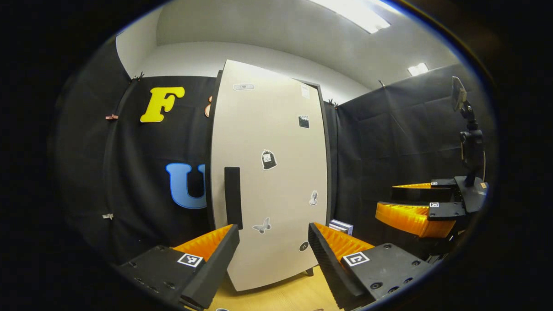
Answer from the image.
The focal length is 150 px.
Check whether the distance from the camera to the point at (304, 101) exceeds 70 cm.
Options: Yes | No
No
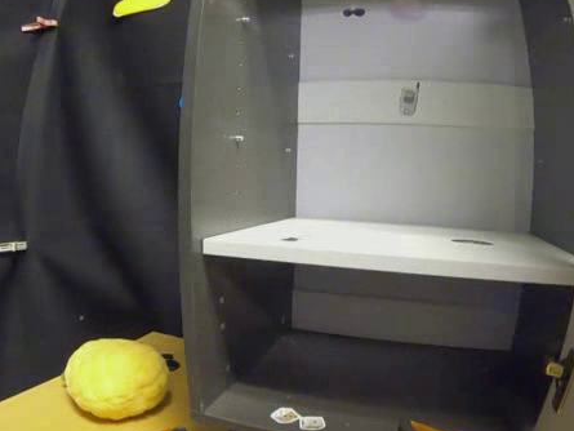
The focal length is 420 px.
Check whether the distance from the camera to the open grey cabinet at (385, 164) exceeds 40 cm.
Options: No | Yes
Yes
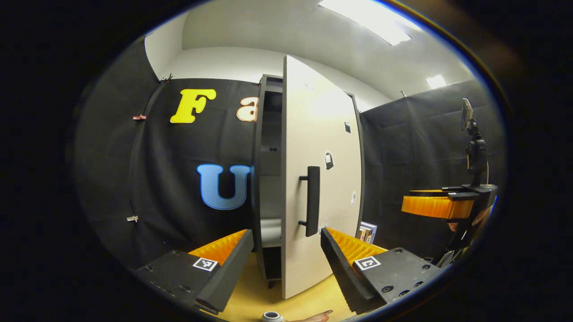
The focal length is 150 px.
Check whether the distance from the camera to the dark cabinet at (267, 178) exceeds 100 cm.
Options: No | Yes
No
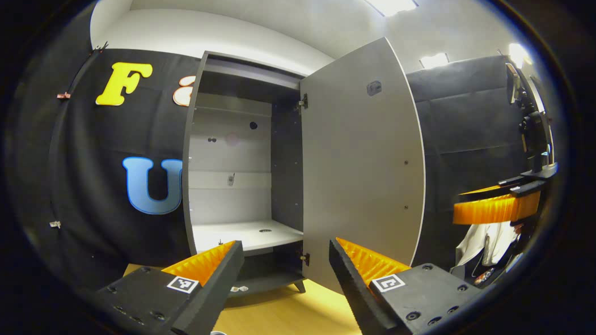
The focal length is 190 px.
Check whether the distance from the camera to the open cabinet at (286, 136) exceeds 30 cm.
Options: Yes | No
Yes
